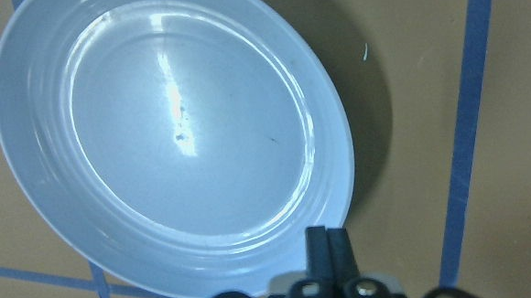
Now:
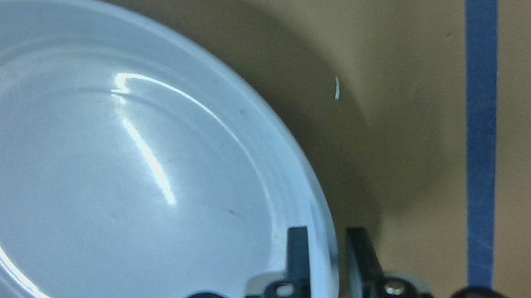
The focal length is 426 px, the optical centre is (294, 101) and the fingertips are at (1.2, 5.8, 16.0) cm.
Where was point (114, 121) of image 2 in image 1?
[192, 60]
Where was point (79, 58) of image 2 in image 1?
[171, 9]
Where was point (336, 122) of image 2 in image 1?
[362, 77]
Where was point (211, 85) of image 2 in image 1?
[273, 39]
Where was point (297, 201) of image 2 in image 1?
[325, 135]
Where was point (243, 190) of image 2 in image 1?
[284, 124]
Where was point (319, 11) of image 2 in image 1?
out of view
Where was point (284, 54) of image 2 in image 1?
[329, 21]
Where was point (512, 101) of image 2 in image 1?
[494, 73]
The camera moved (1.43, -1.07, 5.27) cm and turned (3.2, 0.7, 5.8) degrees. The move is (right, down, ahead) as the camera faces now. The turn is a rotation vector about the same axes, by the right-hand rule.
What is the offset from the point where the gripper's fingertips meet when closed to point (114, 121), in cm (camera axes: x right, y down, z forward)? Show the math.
Same point in image 1: (192, 60)
Lens distortion: small
With the camera's turn undone = (192, 60) rotated by (-3.2, -0.7, -5.8) degrees = (184, 95)
Shift in x = 184 - 114 = 70 px
Pixels from centre = 184 - 294 = -110 px
Depth = (focal length * move right - pixels from centre * move ahead) / shift = (426 * 1.43 - (-110) * 5.27) / 70 = (609.18 - (-579.7)) / 70 = 1188.88 / 70 = 17.0 cm
Right of the camera = (x - centre x) * depth / focal length = (114 - 294) * 17.0 / 426 = -7.2 cm
Down from the camera = (y - centre y) * depth / focal length = (121 - 101) * 17.0 / 426 = 0.8 cm
Offset = (right, down, depth) - fingertips = (-7.2, 0.8, 17.0) - (1.2, 5.8, 16.0) = (-8.4, -5.0, 1.0) cm
Would closing now pinch that exact spot? no
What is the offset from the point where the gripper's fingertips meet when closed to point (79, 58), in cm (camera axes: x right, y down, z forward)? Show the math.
Same point in image 1: (171, 9)
Lens distortion: small
With the camera's turn undone = (171, 9) rotated by (-3.2, -0.7, -5.8) degrees = (159, 46)
Shift in x = 159 - 79 = 80 px
Pixels from centre = 159 - 294 = -135 px
Depth = (focal length * move right - pixels from centre * move ahead) / shift = (426 * 1.43 - (-135) * 5.27) / 80 = (609.18 - (-711.45)) / 80 = 1320.63 / 80 = 16.5 cm
Right of the camera = (x - centre x) * depth / focal length = (79 - 294) * 16.5 / 426 = -8.3 cm
Down from the camera = (y - centre y) * depth / focal length = (58 - 101) * 16.5 / 426 = -1.7 cm
Offset = (right, down, depth) - fingertips = (-8.3, -1.7, 16.5) - (1.2, 5.8, 16.0) = (-9.5, -7.5, 0.5) cm
Would closing now pinch that exact spot? no
